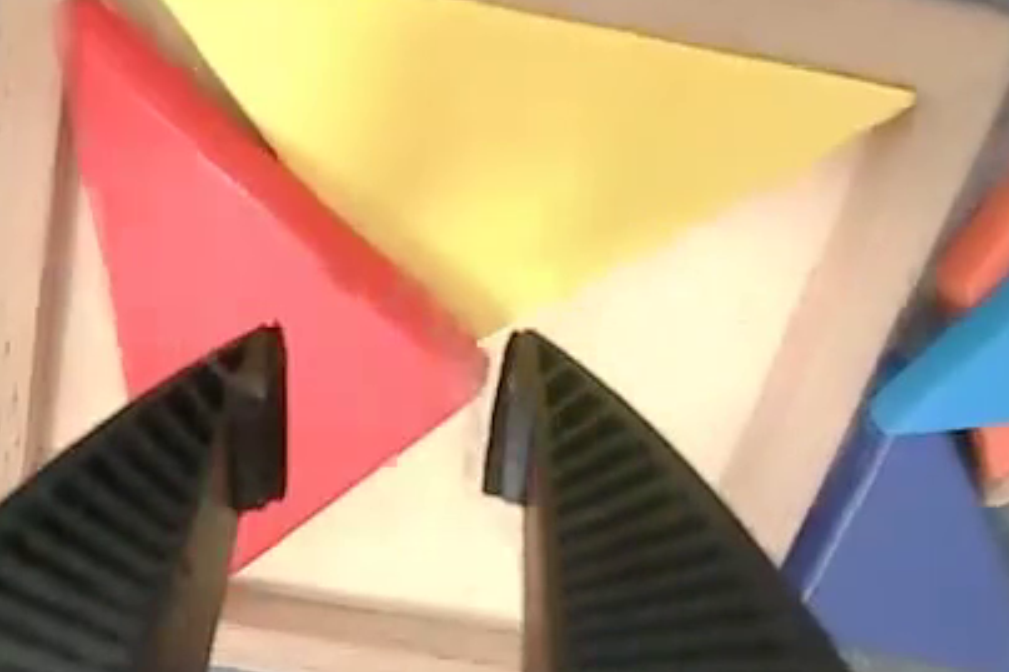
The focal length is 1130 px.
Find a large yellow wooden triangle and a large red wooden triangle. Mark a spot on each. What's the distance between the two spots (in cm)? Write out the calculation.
Large yellow wooden triangle: pixel (483, 123), depth ~ 14.4 cm
Large red wooden triangle: pixel (221, 276), depth ~ 15.2 cm
Gap across the image ~ 4.0 cm
Depth gap = 15.2 - 14.4 = 0.8 cm
Total distance = sqrt(gap across the image**2 + depth gap**2) = sqrt(4.0**2 + 0.8**2) = 4.1 cm
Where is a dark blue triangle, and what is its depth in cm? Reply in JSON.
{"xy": [920, 548], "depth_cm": 16.9}
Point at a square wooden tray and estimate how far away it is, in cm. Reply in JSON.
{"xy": [28, 216], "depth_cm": 15.4}
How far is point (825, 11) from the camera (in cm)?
13.5
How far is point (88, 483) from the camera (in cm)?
9.9
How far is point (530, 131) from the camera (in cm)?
14.3
